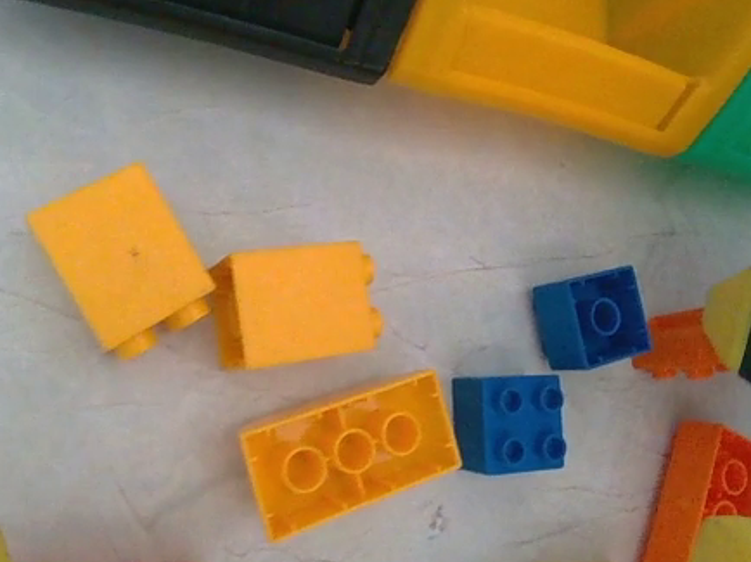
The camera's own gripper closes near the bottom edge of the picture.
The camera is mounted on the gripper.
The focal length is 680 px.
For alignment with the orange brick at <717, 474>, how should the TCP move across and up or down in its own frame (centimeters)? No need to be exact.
14 cm to the right / 10 cm down.
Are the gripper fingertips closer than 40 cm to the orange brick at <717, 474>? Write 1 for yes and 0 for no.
1
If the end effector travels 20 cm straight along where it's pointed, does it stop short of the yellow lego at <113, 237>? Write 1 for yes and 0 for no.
0
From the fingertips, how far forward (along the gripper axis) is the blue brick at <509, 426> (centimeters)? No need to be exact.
11 cm.
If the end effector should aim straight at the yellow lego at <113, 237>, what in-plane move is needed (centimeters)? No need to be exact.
6 cm to the left / 1 cm up.
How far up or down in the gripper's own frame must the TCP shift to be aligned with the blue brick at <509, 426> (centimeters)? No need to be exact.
6 cm down.
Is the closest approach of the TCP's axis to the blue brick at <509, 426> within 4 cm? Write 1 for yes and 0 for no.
0
